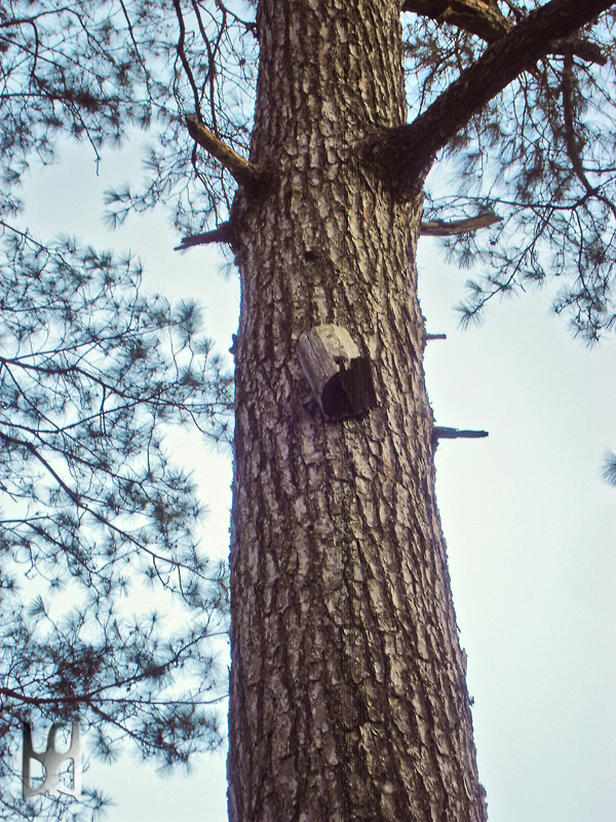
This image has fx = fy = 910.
(1) Which one's nearer, the wooden birdhouse at <337, 371> or the tree branch at <226, 155>? Reply in plain English.
Solution: the wooden birdhouse
(2) Pixel <397, 281> is how far from the camera? Use m. Reply in plain English.
Solution: 2.60 m.
(3) From the camera's point of view, is pixel <371, 22> more than 2 m away?
Solution: yep
(4) Taking depth into account, what's the distance between the tree branch at <226, 155> and pixel <371, 22>? Use m. Reply in plain English.
Solution: I get 0.85 m.
